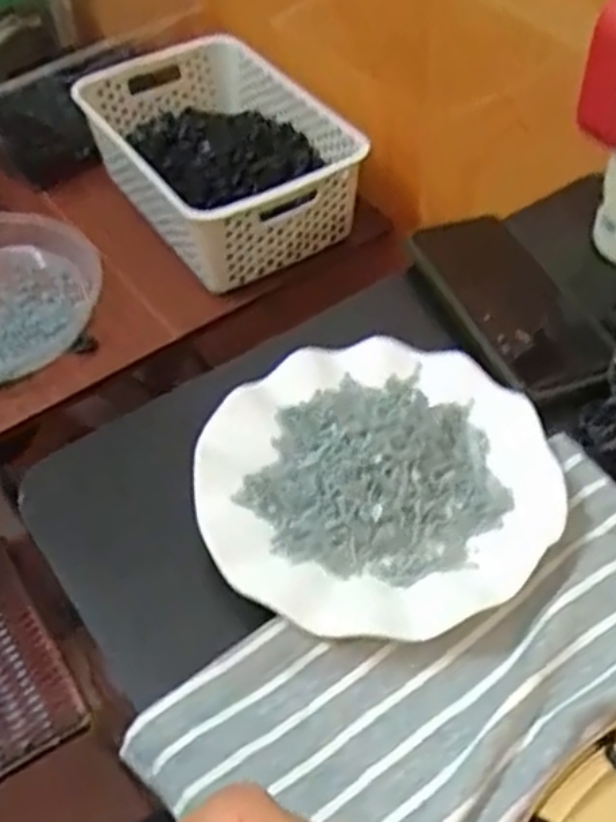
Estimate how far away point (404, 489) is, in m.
0.45
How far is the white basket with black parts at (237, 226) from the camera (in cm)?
95.3
